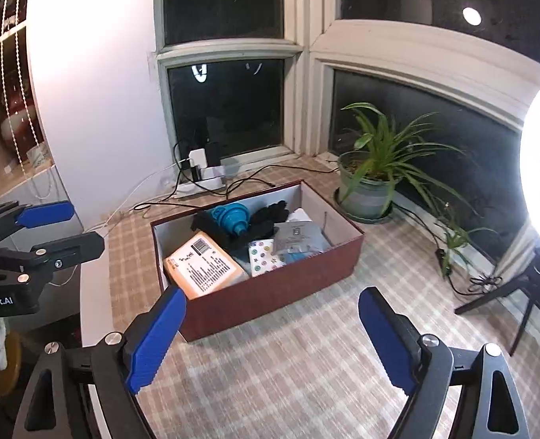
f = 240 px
Report the depth value at the surface at (321, 295).
394 mm
Where along the depth axis is the surface at (166, 98), counting from the camera?
515 mm
The surface at (166, 98) to the surface at (96, 136), how far?
199 mm
quick q: the surface at (292, 365) under 200 mm from the cam?
no
Range to the surface at (96, 136)?
442 mm
